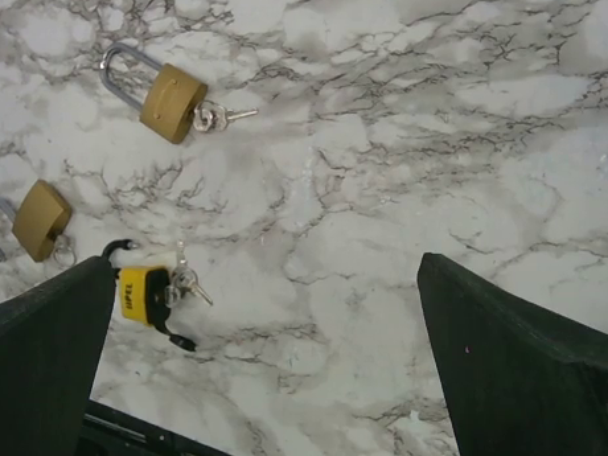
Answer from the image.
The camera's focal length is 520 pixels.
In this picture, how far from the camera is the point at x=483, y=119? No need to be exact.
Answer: ~34 centimeters
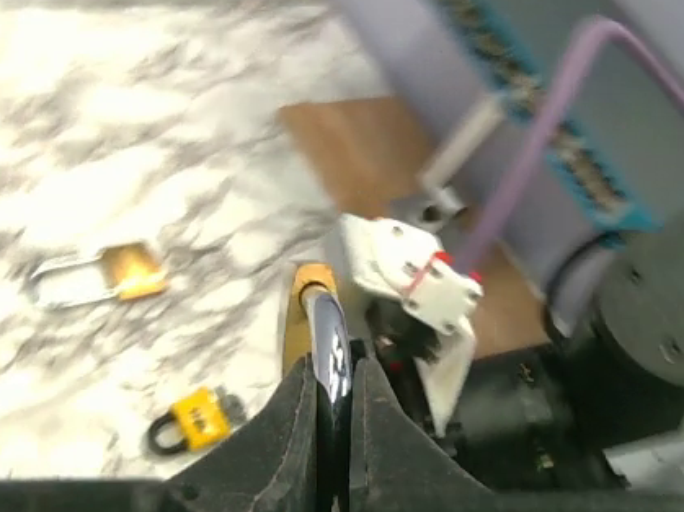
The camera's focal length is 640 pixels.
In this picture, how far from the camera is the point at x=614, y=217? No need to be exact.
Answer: ~50 centimeters
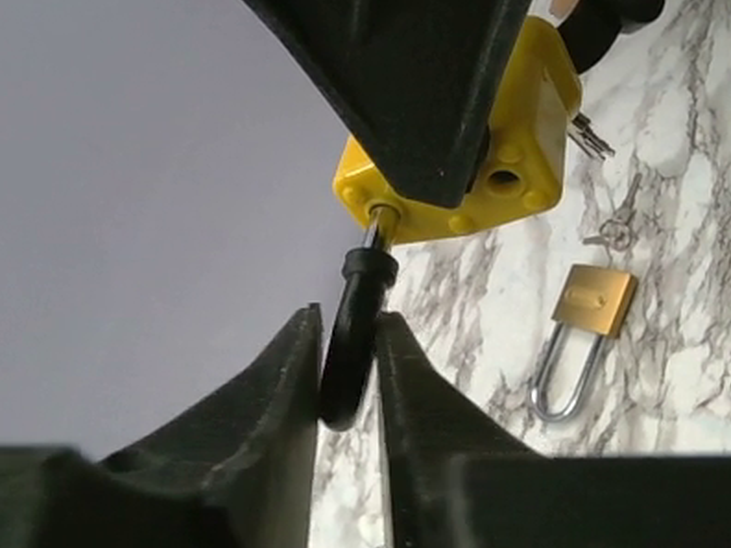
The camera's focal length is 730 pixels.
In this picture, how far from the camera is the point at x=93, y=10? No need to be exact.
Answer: ~70 centimeters
